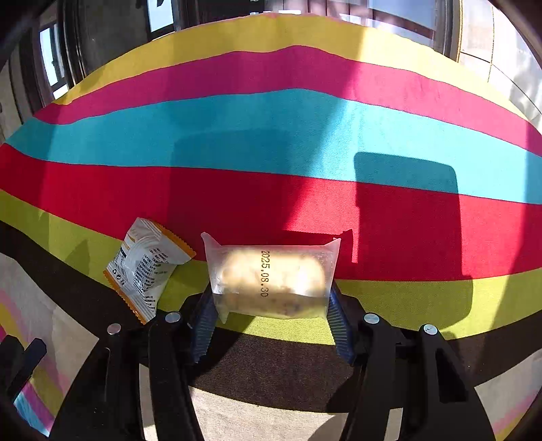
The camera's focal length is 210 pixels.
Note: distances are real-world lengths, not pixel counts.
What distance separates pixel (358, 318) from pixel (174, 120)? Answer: About 18.7 cm apart.
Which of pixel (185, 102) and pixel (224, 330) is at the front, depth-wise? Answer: Pixel (224, 330) is in front.
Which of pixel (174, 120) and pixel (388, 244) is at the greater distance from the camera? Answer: Pixel (174, 120), I'd say.
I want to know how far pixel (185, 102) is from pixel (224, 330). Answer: I'd say 17.3 cm.
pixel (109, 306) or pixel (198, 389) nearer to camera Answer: Going with pixel (198, 389).
